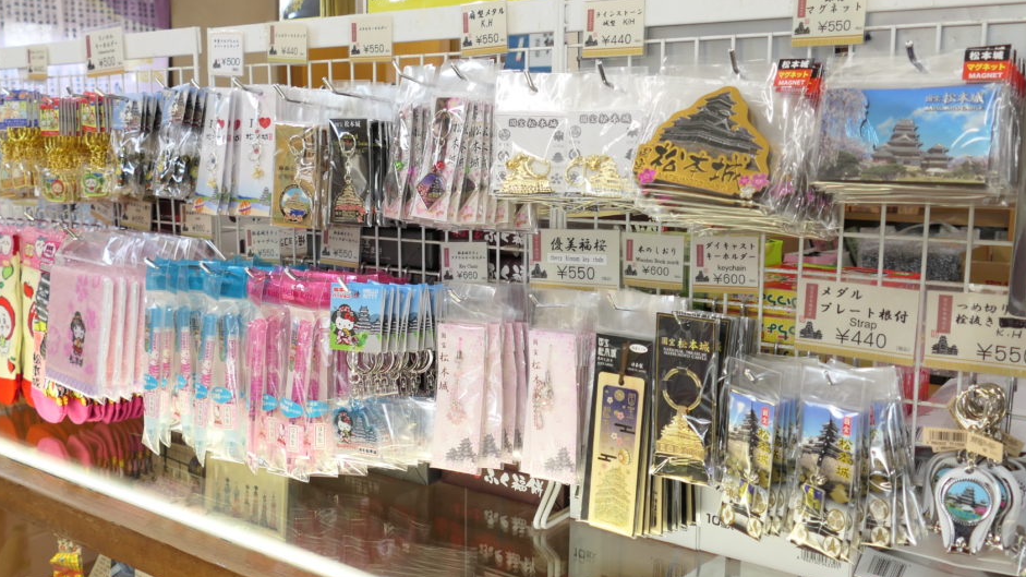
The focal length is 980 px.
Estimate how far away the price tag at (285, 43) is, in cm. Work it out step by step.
Edge pixels: (288, 21), (287, 64)
Actual size ≈ 4.5 cm
Size in the image = √((288 − 287)² + (64 − 21)²) = 43 px
Distance from the camera = focal length × actual size / size in the image = 980 × 4.5 / 43 = 102.6 cm
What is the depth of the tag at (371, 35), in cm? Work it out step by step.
Edge pixels: (371, 15), (371, 59)
Actual size ≈ 4.3 cm
Size in the image = 59 − 15 = 44 px
Distance from the camera = focal length × actual size / size in the image = 980 × 4.3 / 44 = 95.8 cm
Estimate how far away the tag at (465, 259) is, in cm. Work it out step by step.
Edge pixels: (441, 263), (489, 263)
Actual size ≈ 4.6 cm
Size in the image = 489 − 441 = 48 px
Distance from the camera = focal length × actual size / size in the image = 980 × 4.6 / 48 = 93.9 cm
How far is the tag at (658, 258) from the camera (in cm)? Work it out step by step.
Edge pixels: (623, 261), (684, 261)
Actual size ≈ 5.3 cm
Size in the image = 684 − 623 = 61 px
Distance from the camera = focal length × actual size / size in the image = 980 × 5.3 / 61 = 85.1 cm
